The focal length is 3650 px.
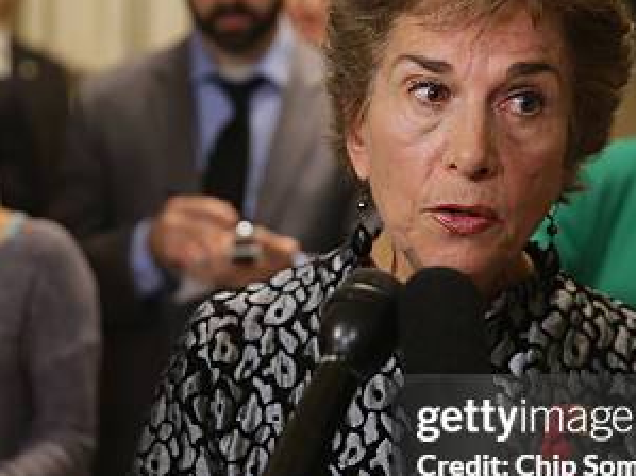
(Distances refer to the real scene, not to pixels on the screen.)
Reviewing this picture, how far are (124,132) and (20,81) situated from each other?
285 centimetres

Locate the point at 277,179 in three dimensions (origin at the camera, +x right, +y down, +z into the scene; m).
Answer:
(-0.06, -0.09, 5.56)

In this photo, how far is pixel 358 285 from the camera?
7.00ft

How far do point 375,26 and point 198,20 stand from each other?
9.83 ft

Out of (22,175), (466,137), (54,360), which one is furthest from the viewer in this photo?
(22,175)

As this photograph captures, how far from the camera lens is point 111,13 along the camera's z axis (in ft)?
34.8

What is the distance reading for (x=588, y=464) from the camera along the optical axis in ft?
9.08

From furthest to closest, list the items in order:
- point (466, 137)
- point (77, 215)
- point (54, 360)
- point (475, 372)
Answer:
point (77, 215) > point (54, 360) > point (466, 137) > point (475, 372)

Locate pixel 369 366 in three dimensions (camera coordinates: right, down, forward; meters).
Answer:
(0.03, 0.07, 2.08)

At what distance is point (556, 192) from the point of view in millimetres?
2824

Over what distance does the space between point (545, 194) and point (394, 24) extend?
17 centimetres

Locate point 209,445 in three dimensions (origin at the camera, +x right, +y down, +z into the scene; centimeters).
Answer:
(-8, 16, 286)

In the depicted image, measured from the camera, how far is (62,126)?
883 centimetres

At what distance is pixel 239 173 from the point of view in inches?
224

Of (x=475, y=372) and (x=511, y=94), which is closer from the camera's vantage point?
(x=475, y=372)

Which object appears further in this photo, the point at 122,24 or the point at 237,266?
the point at 122,24

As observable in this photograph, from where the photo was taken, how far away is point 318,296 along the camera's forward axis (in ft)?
9.56

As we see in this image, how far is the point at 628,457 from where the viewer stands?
278 cm

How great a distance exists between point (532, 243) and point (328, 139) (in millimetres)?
253

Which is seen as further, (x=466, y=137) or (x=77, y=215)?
(x=77, y=215)

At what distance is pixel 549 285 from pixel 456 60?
0.92 ft

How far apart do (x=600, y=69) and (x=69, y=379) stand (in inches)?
85.6

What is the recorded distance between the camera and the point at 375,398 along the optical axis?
112 inches
